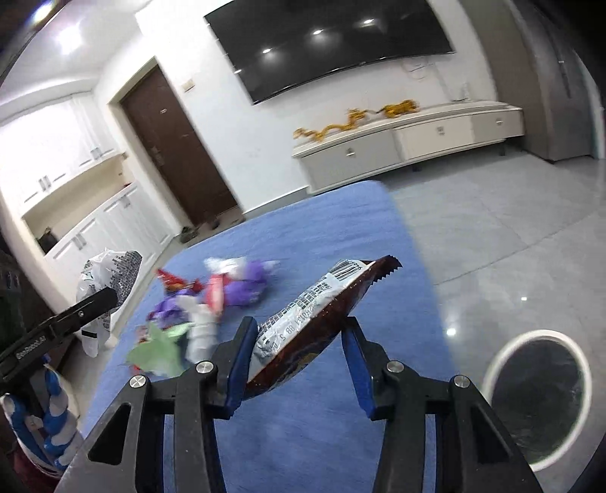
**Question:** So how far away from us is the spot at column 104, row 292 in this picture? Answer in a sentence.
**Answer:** The distance between the lens and the spot at column 104, row 292 is 0.14 m.

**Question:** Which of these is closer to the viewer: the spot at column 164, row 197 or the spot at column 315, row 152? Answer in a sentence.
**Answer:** Comparing how far the spot at column 164, row 197 and the spot at column 315, row 152 are from the camera, the nearer is the spot at column 315, row 152.

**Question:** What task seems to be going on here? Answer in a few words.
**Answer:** Clearing wrappers off a table

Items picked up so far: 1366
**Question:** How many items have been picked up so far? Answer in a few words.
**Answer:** 1366 items

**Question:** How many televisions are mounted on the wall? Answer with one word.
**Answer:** One

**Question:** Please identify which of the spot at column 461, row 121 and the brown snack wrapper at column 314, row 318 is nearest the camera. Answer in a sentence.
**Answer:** Depth-wise, of the spot at column 461, row 121 and the brown snack wrapper at column 314, row 318, the nearer is the brown snack wrapper at column 314, row 318.

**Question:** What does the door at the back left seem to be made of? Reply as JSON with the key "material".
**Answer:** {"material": "wood"}

